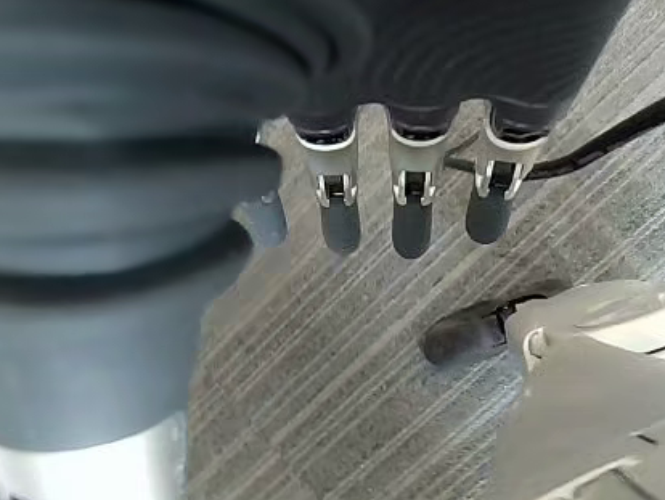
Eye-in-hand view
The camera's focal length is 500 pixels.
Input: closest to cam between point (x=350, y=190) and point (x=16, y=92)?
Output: Point (x=16, y=92).
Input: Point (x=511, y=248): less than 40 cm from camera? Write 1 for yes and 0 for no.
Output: 0
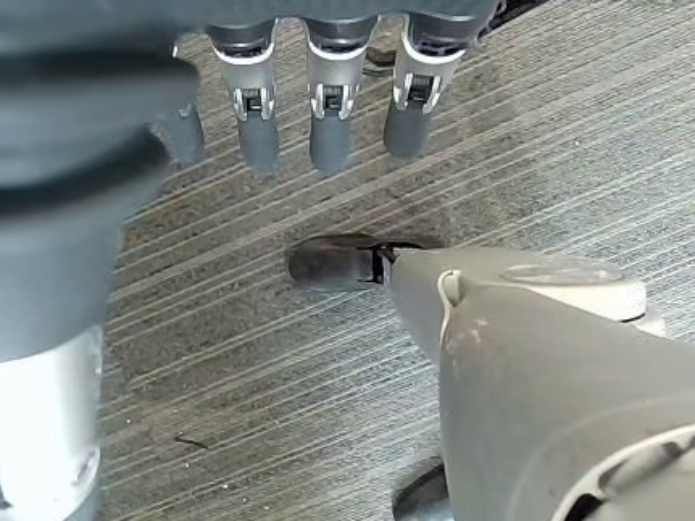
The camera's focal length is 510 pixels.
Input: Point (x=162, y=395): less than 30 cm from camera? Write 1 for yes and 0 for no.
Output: 0
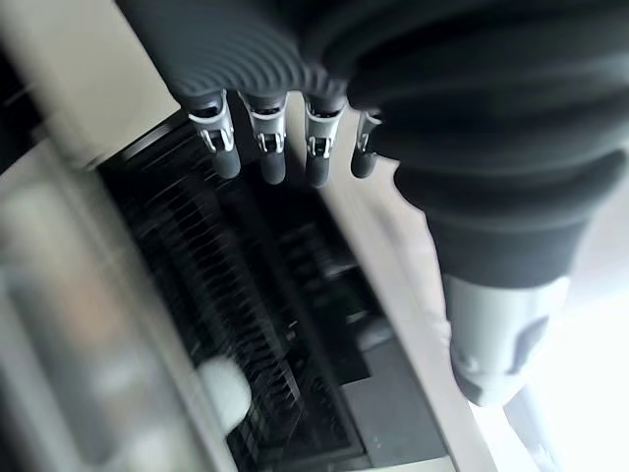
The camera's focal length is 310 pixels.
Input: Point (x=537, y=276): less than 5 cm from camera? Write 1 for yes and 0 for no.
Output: 0
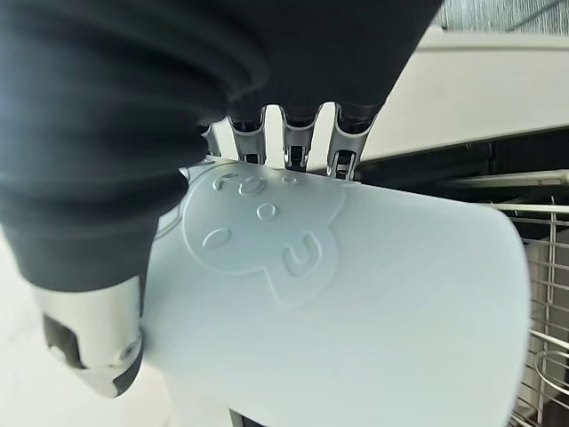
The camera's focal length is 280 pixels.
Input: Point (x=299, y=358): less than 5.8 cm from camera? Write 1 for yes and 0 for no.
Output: 0
